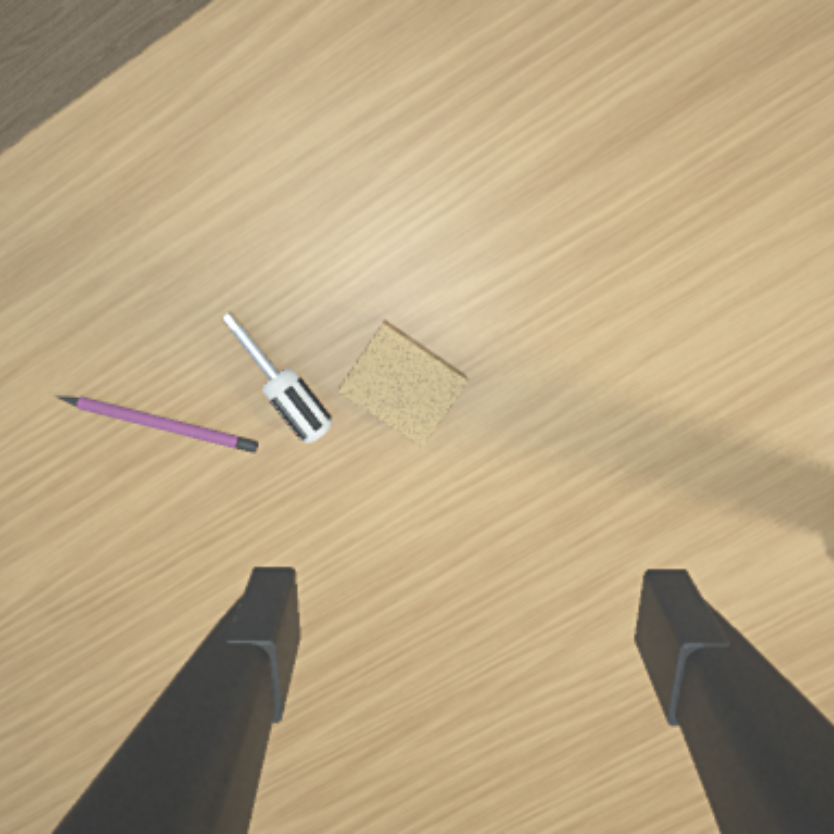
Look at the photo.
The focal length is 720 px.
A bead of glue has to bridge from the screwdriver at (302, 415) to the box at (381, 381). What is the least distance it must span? approximately 1.5 centimetres
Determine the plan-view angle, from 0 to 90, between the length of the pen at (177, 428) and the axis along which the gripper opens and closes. approximately 15°
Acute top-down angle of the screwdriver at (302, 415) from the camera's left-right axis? approximately 54°
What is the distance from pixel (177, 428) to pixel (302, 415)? approximately 8.9 centimetres
